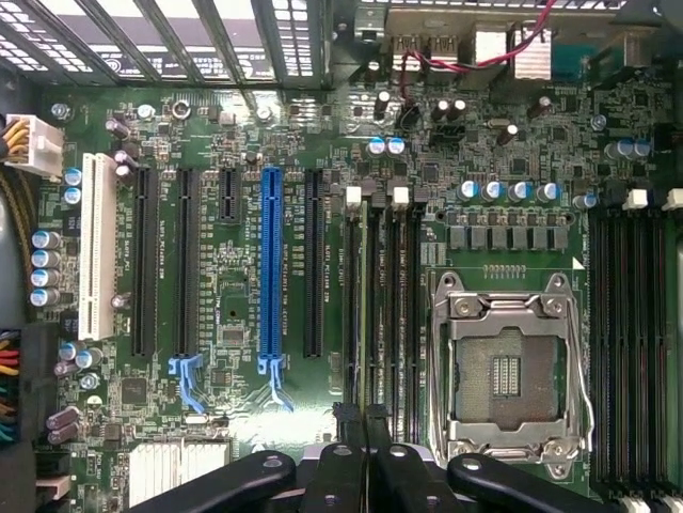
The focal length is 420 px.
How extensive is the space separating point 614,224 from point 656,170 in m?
0.040

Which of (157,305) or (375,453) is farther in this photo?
(157,305)

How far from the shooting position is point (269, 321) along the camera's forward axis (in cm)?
20.0

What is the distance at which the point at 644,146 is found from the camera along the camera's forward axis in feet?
0.679

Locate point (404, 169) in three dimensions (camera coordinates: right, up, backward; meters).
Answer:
(0.032, 0.046, -0.211)

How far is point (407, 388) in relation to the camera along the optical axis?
0.676 feet

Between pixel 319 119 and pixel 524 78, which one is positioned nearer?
pixel 524 78

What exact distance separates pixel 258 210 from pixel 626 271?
18.8 centimetres

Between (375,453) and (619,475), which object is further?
(619,475)

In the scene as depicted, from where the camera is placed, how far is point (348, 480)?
0.086 metres

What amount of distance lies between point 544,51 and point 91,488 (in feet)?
0.963

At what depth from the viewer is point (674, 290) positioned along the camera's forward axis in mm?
213

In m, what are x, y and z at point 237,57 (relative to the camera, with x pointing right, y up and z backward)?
(-0.045, 0.089, -0.182)

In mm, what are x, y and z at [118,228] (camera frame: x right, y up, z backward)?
(-108, 16, -204)

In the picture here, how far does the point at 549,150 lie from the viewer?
21.4 cm

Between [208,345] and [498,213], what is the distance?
6.25 inches

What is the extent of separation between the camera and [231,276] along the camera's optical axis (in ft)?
0.677

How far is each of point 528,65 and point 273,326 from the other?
16.5 cm

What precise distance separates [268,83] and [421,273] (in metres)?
0.119

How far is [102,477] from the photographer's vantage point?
0.201 m

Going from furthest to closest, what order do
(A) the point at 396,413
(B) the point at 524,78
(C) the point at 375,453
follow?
(A) the point at 396,413 → (B) the point at 524,78 → (C) the point at 375,453

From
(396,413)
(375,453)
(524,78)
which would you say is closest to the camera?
(375,453)

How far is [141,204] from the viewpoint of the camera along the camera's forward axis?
200mm
